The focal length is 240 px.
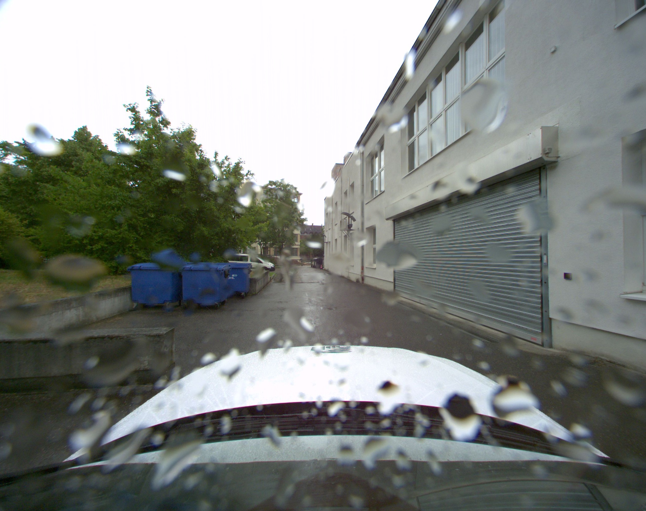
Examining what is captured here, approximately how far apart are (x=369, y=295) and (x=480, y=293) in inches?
187

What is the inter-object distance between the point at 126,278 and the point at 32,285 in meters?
2.22

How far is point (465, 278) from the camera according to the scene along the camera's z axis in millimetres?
6257

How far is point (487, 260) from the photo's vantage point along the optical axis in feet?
18.3

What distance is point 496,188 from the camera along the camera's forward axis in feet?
17.4

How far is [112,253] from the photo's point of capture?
33.6ft

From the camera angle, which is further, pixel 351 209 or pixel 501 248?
pixel 351 209

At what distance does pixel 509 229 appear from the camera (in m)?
4.98

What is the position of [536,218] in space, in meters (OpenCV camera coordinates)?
(3.80, -0.63, 4.40)

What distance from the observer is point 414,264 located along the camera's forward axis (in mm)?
8800

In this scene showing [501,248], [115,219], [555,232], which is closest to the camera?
[555,232]

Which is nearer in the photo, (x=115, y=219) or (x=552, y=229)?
(x=552, y=229)

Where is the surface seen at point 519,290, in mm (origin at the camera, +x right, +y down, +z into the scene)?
(3785, 705, 4765)

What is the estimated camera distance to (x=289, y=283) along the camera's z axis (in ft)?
51.1

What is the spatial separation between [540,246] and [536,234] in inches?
8.8

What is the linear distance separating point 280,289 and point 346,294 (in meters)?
3.46

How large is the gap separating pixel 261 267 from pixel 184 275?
16733mm

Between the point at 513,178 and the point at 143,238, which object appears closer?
the point at 513,178

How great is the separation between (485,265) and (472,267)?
410mm

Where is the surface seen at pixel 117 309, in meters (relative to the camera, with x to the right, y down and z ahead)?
(-5.46, 1.41, 6.28)

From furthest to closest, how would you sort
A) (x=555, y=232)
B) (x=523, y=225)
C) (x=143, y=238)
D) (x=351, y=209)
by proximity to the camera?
1. (x=351, y=209)
2. (x=143, y=238)
3. (x=523, y=225)
4. (x=555, y=232)

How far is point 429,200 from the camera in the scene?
285 inches

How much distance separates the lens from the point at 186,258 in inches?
469
